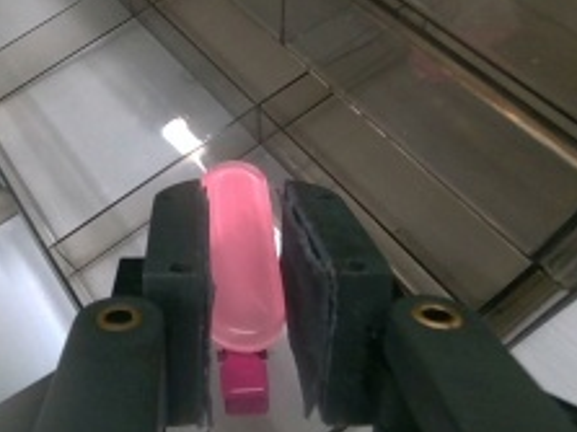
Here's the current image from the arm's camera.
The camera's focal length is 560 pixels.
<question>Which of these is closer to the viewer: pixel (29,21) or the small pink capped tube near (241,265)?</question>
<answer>the small pink capped tube near (241,265)</answer>
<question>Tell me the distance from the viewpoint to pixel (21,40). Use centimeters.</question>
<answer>18.8 centimeters</answer>
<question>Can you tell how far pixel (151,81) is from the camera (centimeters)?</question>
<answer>17.9 centimeters</answer>
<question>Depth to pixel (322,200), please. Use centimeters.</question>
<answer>9.5 centimeters</answer>
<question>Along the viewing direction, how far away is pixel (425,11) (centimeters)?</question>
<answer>9.3 centimeters</answer>
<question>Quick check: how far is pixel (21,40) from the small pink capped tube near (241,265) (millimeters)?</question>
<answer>150 millimeters</answer>
